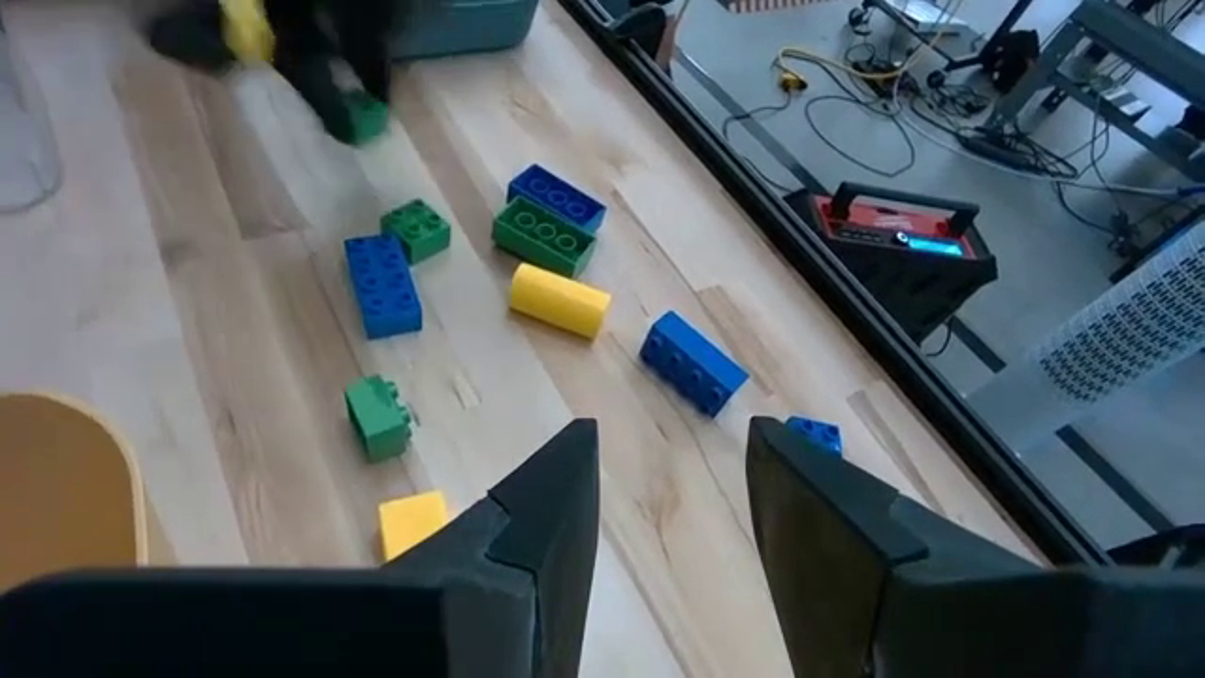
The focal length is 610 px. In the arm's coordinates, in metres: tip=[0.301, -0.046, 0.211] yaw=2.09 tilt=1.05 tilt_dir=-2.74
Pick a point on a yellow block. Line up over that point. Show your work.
Yellow block: pixel (550, 298)
Going straight down, the gripper lands: below the picture
Error right in the picture ≈ -0.009 m
Error up in the picture ≈ 0.204 m
Picture right, in the arm's axes = (cos(yaw), sin(yaw)) = (cos(2.09), sin(2.09)) = (-0.496, 0.868)
Picture up, in the arm's axes = (-sin(yaw), cos(yaw)) = (-0.868, -0.496)
Move = error right × picture right + error up × picture up = -0.009 × (-0.496, 0.868) + 0.204 × (-0.868, -0.496) = (-0.173, -0.109) m
Goal = tip + move = (0.301, -0.046) + (-0.173, -0.109) = (0.128, -0.155) m
Length of the move = √((-0.173)² + (-0.109)²) = 0.204 m
Already lined up (within 0.02 m)? 0.204 ≥ 0.02, so no
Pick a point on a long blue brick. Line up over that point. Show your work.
Long blue brick: pixel (537, 185)
Going straight down, the gripper lands: below the picture
Error right in the picture ≈ -0.026 m
Error up in the picture ≈ 0.310 m
Picture right, in the arm's axes = (cos(yaw), sin(yaw)) = (cos(2.09), sin(2.09)) = (-0.496, 0.868)
Picture up, in the arm's axes = (-sin(yaw), cos(yaw)) = (-0.868, -0.496)
Move = error right × picture right + error up × picture up = -0.026 × (-0.496, 0.868) + 0.310 × (-0.868, -0.496) = (-0.256, -0.176) m
Goal = tip + move = (0.301, -0.046) + (-0.256, -0.176) = (0.045, -0.222) m
Length of the move = √((-0.256)² + (-0.176)²) = 0.311 m
Already lined up (within 0.02 m)? 0.311 ≥ 0.02, so no
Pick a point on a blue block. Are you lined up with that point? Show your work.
Blue block: pixel (680, 355)
Going straight down, the gripper lands: below the picture
Error right in the picture ≈ 0.072 m
Error up in the picture ≈ 0.172 m
Picture right, in the arm's axes = (cos(yaw), sin(yaw)) = (cos(2.09), sin(2.09)) = (-0.496, 0.868)
Picture up, in the arm's axes = (-sin(yaw), cos(yaw)) = (-0.868, -0.496)
Move = error right × picture right + error up × picture up = 0.072 × (-0.496, 0.868) + 0.172 × (-0.868, -0.496) = (-0.185, -0.023) m
Goal = tip + move = (0.301, -0.046) + (-0.185, -0.023) = (0.116, -0.069) m
Length of the move = √((-0.185)² + (-0.023)²) = 0.186 m
Lined up (within 0.02 m)? 0.186 ≥ 0.02, so no
